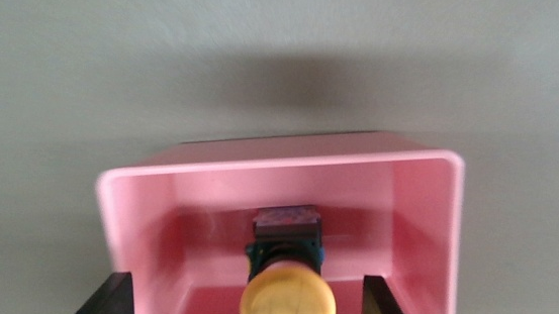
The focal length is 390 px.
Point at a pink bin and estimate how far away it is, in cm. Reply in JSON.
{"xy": [179, 211], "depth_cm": 24.0}
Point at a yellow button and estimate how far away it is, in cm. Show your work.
Position in the image: (287, 307)
Edge pixels: (240, 309), (335, 309)
Apparent size = 335 - 240 = 95 px
True size ≈ 3.8 cm
Depth = focal length * true size / apparent size = 390 * 3.8 / 95 = 15.6 cm
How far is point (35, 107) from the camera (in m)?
0.227
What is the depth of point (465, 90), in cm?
22.2
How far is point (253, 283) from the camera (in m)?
0.162
